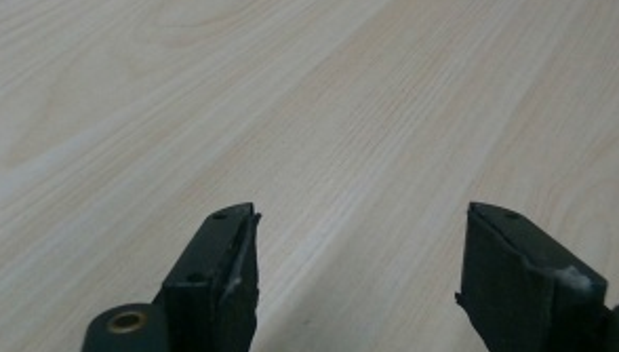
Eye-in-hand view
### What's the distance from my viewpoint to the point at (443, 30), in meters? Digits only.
0.237

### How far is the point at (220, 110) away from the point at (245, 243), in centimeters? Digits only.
10.9

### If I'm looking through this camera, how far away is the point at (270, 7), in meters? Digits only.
0.232

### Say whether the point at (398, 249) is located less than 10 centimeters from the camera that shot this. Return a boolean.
false

